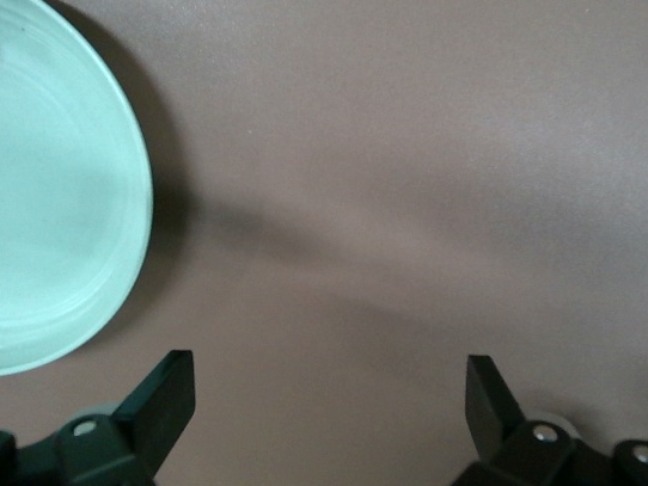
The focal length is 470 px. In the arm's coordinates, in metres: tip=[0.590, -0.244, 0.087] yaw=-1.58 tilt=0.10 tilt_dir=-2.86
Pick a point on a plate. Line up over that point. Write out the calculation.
Plate: at (47, 214)
Spot straight below the gripper: (335, 288)
Error right in the picture: about -0.147 m
Error up in the picture: about 0.047 m
Picture right, in the arm's axes = (cos(yaw), sin(yaw)) = (cos(-1.58), sin(-1.58)) = (-0.009, -1.000)
Picture up, in the arm's axes = (-sin(yaw), cos(yaw)) = (1.000, -0.009)
Move = error right * picture right + error up * picture up = -0.147 * (-0.009, -1.000) + 0.047 * (1.000, -0.009) = (0.048, 0.147) m
Target = tip + move = (0.590, -0.244) + (0.048, 0.147) = (0.638, -0.097) m
Distance to move = sqrt(0.048^2 + 0.147^2) = 0.155 m
Lined up before moving (within 0.02 m)? 0.155 >= 0.02, so no
